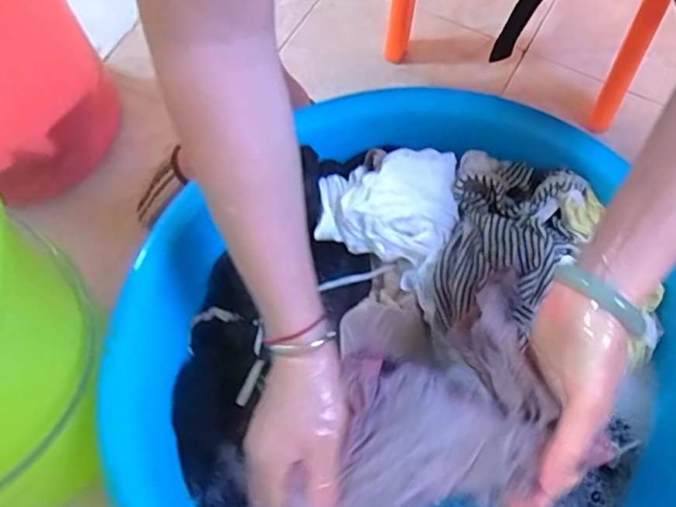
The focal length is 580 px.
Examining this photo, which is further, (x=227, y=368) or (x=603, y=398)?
(x=227, y=368)

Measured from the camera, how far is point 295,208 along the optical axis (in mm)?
399

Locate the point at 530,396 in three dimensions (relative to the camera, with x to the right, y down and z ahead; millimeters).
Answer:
(132, 97, 383)

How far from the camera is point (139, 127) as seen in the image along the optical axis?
2.524 feet

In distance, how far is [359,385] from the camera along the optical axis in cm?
42.5

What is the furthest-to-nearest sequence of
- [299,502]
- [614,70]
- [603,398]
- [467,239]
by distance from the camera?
[614,70] > [467,239] > [299,502] > [603,398]

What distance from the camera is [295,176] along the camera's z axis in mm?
395

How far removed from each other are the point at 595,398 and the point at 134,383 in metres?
0.362

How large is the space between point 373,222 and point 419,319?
9.4 centimetres

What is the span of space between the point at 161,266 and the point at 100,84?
1.001 feet

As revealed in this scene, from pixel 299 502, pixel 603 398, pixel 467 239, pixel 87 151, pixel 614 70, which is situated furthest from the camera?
pixel 87 151

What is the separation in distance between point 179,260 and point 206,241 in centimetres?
3.3

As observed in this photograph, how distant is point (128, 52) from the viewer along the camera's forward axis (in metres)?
0.837

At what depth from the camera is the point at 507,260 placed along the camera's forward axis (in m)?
0.466

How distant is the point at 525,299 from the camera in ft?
1.493

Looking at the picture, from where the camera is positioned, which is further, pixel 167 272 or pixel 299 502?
pixel 167 272

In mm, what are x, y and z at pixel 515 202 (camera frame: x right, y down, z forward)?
(167, -48, 523)

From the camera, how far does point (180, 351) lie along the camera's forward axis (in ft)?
1.786

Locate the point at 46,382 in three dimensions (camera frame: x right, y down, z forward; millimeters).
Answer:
(-210, 94, 461)

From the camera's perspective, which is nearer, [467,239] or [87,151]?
[467,239]

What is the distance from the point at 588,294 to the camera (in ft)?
1.141

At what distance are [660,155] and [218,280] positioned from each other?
39.8 centimetres

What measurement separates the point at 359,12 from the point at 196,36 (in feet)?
1.728
